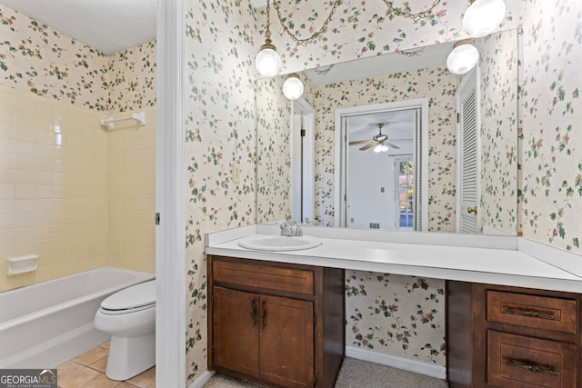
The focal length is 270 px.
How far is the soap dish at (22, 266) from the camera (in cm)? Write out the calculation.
Endpoints: (7, 267), (37, 262)
Actual size: about 23.9 cm
Size in the image = sqrt((37 - 7)^2 + (267 - 262)^2) = 30 px
Distance from the camera = focal length * actual size / size in the image = 270 * 23.9 / 30 = 215.1 cm
